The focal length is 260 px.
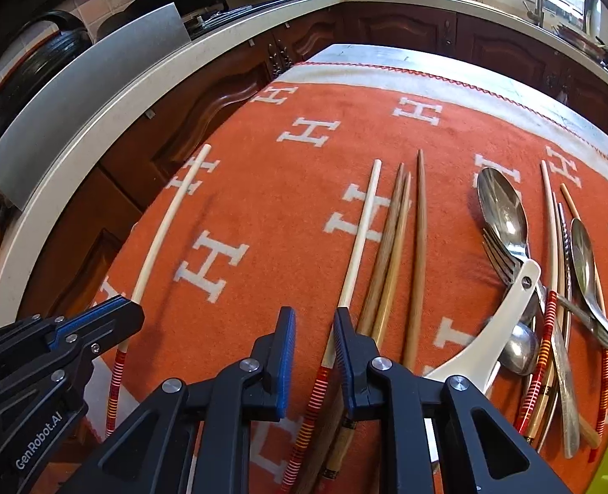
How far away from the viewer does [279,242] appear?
0.550ft

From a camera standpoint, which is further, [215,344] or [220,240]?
[220,240]

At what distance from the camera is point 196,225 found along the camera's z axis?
0.192 metres

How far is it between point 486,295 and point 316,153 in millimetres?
167

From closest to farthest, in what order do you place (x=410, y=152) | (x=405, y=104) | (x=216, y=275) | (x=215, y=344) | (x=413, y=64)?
(x=215, y=344), (x=216, y=275), (x=410, y=152), (x=405, y=104), (x=413, y=64)

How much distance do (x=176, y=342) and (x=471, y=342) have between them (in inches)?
7.10

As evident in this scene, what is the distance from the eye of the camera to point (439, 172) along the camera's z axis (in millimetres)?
171

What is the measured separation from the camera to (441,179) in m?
0.167

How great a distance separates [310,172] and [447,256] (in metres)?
0.118

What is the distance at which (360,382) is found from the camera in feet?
0.219

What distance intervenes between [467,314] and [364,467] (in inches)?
3.97

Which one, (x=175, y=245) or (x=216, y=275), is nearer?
(x=216, y=275)

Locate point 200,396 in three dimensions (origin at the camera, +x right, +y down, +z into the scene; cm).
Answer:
(-3.4, 4.8, 6.8)

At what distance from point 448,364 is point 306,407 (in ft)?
0.249

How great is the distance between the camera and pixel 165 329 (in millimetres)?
152

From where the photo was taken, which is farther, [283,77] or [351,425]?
[283,77]

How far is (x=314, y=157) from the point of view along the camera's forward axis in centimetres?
20.2

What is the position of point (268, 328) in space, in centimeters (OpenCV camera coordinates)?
(-2.1, 4.6, 14.0)

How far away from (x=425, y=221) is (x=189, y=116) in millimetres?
351

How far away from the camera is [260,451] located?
0.104 meters

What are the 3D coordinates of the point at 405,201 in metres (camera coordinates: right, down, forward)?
(0.067, -0.031, 0.159)

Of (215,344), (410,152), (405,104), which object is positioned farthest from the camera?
(405,104)

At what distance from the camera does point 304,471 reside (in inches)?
3.66
